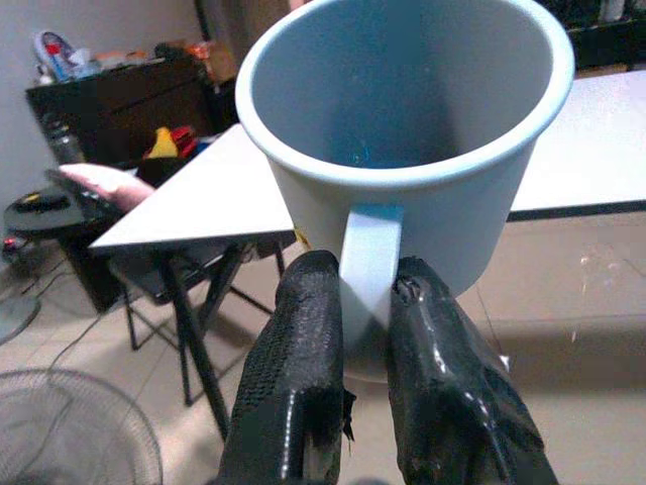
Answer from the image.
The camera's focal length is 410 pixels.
depth from camera for point x=341, y=370
In centimeters, please. Number only.
Answer: 6.2
depth from camera for point x=402, y=90
In centimeters, please. Number only.
Answer: 14.1
depth from camera for point x=144, y=214
In centimeters, please. Number only.
Answer: 62.7
depth from camera for point x=395, y=21
In centimeters, please. Number only.
Answer: 12.1
depth from camera for point x=274, y=27
In centimeters, please. Number only.
Answer: 11.4
depth from camera for point x=184, y=177
In centimeters, please. Number only.
Answer: 76.3
Distance of point x=402, y=90 relative to point x=184, y=177? In centimeters, please. Number only.
Answer: 69.1
please estimate depth for point x=432, y=192
In centimeters, please. Number only.
Answer: 7.9
